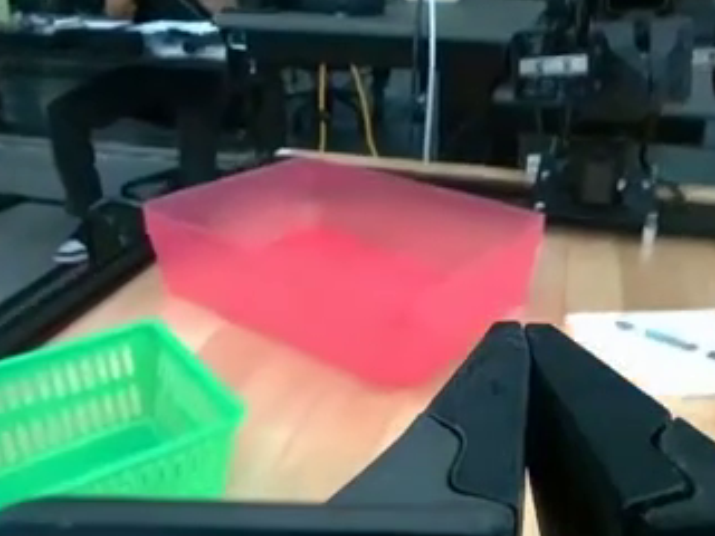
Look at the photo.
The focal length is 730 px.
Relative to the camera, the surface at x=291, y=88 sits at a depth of 105.4 inches.
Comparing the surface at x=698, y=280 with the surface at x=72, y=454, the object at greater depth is the surface at x=698, y=280.
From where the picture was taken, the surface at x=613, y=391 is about 3.1 inches away.
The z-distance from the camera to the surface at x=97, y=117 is 104.4 inches.
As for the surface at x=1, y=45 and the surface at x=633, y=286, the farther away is the surface at x=1, y=45.
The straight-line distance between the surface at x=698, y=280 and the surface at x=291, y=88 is 88.8 inches.
